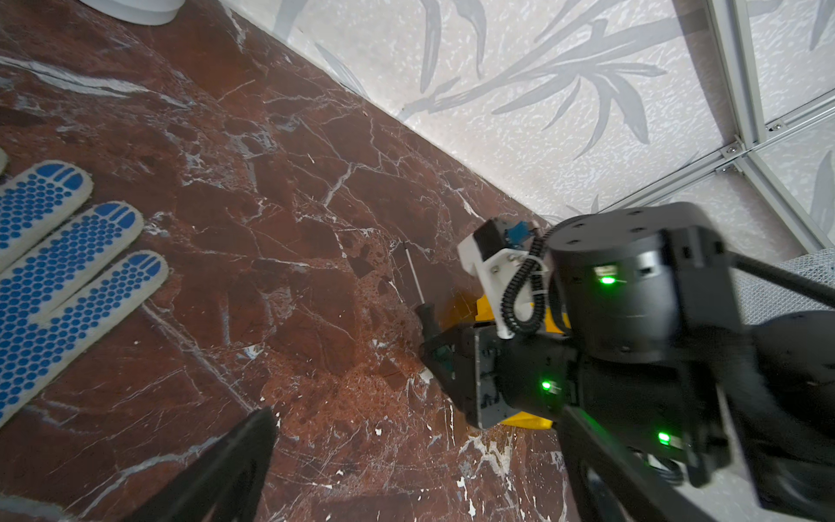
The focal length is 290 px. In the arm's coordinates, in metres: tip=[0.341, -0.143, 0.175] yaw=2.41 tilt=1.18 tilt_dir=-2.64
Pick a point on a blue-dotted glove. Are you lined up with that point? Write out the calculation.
Blue-dotted glove: at (76, 312)
Spot straight below the gripper: (260, 453)
Offset right in the image ≈ -0.116 m
Offset up in the image ≈ 0.061 m
Image right, in the arm's axes = (cos(yaw), sin(yaw)) = (cos(2.41), sin(2.41)) = (-0.744, 0.668)
Image up, in the arm's axes = (-sin(yaw), cos(yaw)) = (-0.668, -0.744)
Move = offset right × image right + offset up × image up = -0.116 × (-0.744, 0.668) + 0.061 × (-0.668, -0.744) = (0.046, -0.123) m
Goal = tip + move = (0.341, -0.143) + (0.046, -0.123) = (0.387, -0.266) m
Distance to move = √(0.046² + (-0.123)²) = 0.131 m
Lined up (within 0.02 m)? 0.131 ≥ 0.02, so no
